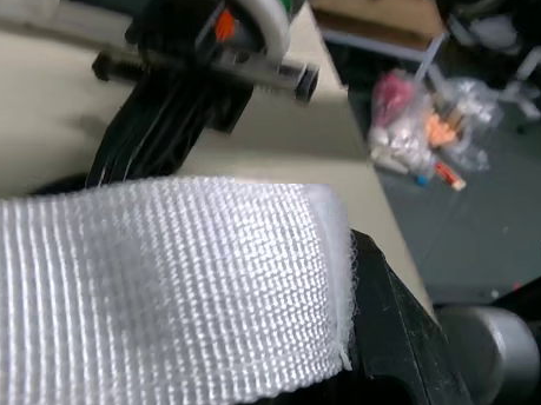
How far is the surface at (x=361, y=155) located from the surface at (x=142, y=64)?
15.6 cm
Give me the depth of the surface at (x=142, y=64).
19.5 cm
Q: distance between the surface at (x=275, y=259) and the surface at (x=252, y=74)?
13.7 cm
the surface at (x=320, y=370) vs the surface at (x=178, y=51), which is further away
The surface at (x=178, y=51)
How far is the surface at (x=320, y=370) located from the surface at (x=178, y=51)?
15.0 cm
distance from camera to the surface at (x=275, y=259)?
5.7 cm
